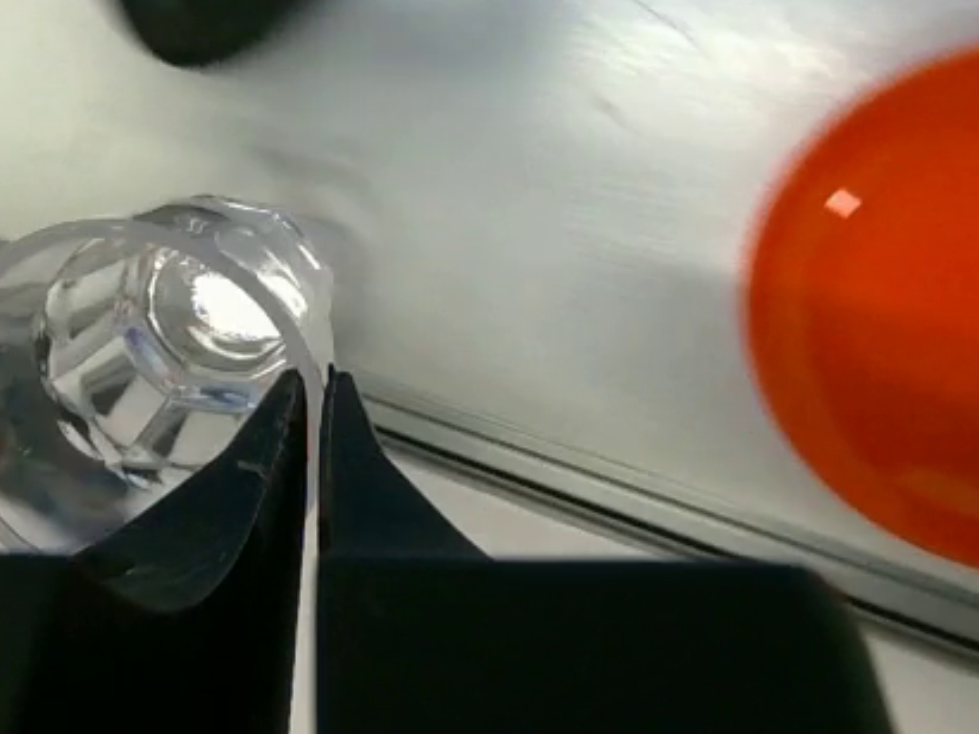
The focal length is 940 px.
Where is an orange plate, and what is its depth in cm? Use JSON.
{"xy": [923, 260], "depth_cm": 28.1}
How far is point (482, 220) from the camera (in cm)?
37.3
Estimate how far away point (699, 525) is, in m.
0.331
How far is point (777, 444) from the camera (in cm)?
31.4
